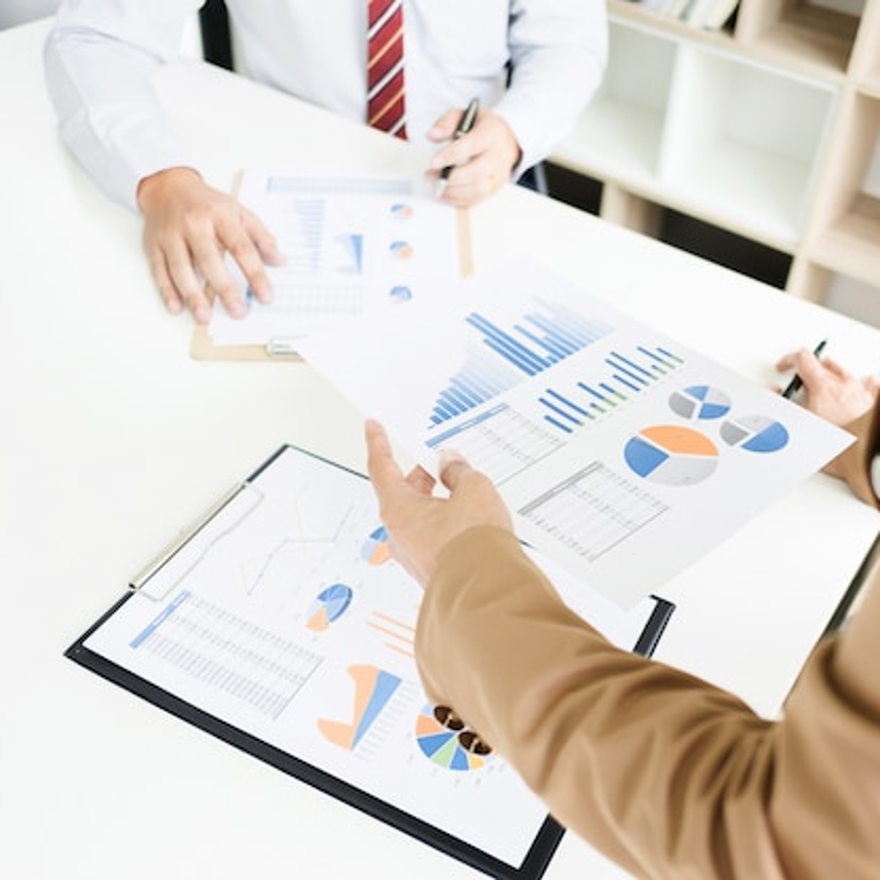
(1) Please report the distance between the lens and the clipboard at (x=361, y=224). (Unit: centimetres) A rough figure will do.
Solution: approximately 123 centimetres
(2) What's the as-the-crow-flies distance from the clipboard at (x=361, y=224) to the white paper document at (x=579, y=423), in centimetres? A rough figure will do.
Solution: approximately 31 centimetres
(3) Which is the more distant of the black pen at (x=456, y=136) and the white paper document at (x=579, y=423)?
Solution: the black pen
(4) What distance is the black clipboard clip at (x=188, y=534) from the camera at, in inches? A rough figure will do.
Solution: approximately 38 inches
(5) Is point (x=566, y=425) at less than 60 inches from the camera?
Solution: yes
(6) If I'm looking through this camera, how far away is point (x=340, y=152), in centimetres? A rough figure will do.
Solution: approximately 134 centimetres
